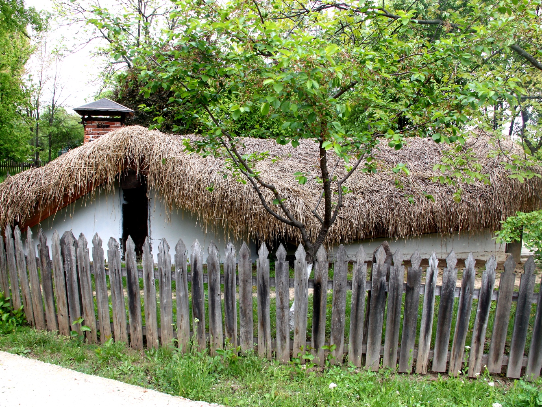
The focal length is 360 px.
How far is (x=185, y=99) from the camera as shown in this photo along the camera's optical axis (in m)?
3.57

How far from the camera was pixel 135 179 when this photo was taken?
21.3 ft

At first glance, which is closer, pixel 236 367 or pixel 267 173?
pixel 236 367

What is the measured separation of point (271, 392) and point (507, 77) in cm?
409

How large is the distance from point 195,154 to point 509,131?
73.3 feet

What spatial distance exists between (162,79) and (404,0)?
13895 mm

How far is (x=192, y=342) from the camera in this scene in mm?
3634

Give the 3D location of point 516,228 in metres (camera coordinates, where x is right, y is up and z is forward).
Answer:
(3.12, -0.32, 4.68)

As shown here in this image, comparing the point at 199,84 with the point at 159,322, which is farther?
the point at 159,322

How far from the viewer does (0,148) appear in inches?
759

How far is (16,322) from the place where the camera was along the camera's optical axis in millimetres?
4106

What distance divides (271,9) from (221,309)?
3087 millimetres

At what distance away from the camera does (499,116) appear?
500 centimetres

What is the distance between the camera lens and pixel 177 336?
3.67 m

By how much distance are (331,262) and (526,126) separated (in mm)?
4237

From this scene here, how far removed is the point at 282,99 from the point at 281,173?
4.34 metres

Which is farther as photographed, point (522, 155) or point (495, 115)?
point (522, 155)

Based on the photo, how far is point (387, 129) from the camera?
306 cm

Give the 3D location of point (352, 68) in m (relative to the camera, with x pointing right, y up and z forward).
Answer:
(0.67, 1.11, 2.99)

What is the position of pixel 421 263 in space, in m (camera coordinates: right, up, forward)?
(3.37, -1.34, 8.17)

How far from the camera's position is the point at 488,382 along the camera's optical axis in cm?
330

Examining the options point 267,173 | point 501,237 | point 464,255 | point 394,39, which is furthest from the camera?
point 464,255

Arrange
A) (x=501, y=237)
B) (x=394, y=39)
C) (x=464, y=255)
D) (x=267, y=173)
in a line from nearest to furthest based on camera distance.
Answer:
(x=394, y=39), (x=501, y=237), (x=267, y=173), (x=464, y=255)
